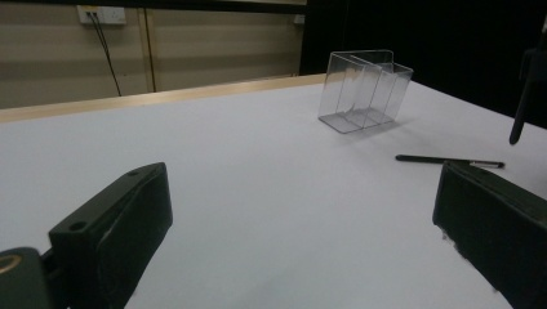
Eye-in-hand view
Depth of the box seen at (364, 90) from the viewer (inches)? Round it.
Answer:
About 15 in.
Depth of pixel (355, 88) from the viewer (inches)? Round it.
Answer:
About 14 in.
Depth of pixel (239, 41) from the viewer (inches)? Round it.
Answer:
About 62 in.
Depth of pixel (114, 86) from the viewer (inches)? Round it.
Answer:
About 52 in.
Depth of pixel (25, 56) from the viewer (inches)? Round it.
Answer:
About 42 in.
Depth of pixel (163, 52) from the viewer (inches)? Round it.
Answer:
About 54 in.
